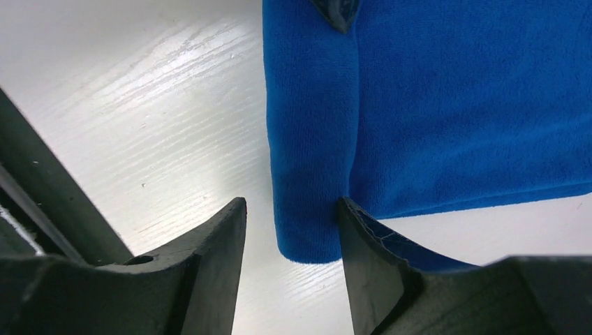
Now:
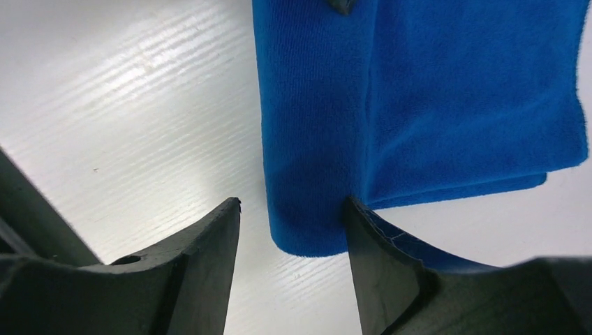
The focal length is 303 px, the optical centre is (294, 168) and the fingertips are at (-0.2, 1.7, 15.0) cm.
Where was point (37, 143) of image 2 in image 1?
[91, 158]
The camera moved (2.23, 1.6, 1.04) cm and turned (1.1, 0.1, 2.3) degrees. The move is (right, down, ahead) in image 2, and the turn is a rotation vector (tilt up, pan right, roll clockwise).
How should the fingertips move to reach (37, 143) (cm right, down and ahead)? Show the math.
In image 1: (91, 158)
Lens distortion: small
With the camera's turn undone = (91, 158) rotated by (-1.1, -0.1, -2.3) degrees = (90, 172)
Disparity in x = 90 - 37 = 53 px
Pixels from centre = 90 - 294 = -204 px
Depth = (focal length × move right - pixels from centre × move ahead) / disparity = (303 × 2.23 - (-204) × 1.04) / 53 = (675.69 - (-212.16)) / 53 = 887.85 / 53 = 16.8 cm
Right of the camera ≈ -14.5 cm
Down from the camera ≈ -1.4 cm
Offset = (right, down, depth) - fingertips = (-14.5, -1.4, 16.8) - (-0.2, 1.7, 15.0) = (-14.3, -3.1, 1.8) cm
Between the fingers? no
